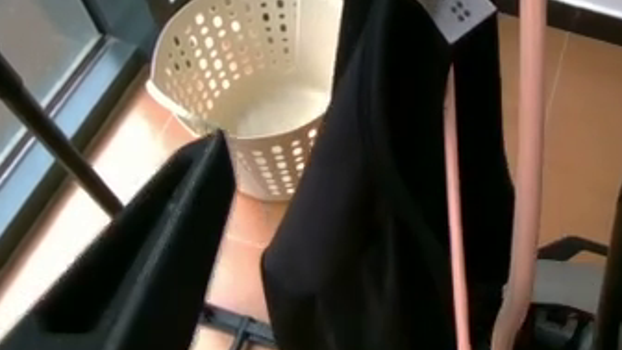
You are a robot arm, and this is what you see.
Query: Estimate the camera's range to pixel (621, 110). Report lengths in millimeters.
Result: It's about 1333 mm away.
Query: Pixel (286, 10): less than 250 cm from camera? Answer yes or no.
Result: yes
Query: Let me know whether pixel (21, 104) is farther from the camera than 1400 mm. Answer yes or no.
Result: no
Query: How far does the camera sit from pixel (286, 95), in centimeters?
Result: I'd estimate 143.7 cm.
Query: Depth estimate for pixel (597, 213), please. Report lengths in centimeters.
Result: Close to 121.5 cm.
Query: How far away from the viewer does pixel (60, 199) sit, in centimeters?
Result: 140.1 cm.
